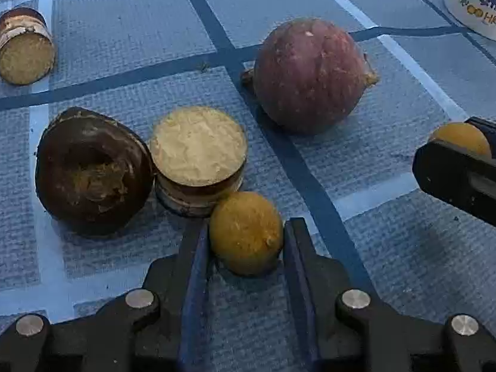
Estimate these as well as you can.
Question: will need to grip the brown round fruit at 246,223, how wide is it
A. 0.01 m
B. 0.02 m
Answer: B

Question: Give the depth of the brown round fruit at 246,223 relative to the camera.
A. 0.11 m
B. 0.52 m
C. 1.13 m
D. 0.24 m
Answer: A

Question: Between the dark fruit at 94,166 and the brown round fruit at 246,223, what's the distance?
A. 0.08 m
B. 0.16 m
C. 0.11 m
D. 0.05 m
Answer: D

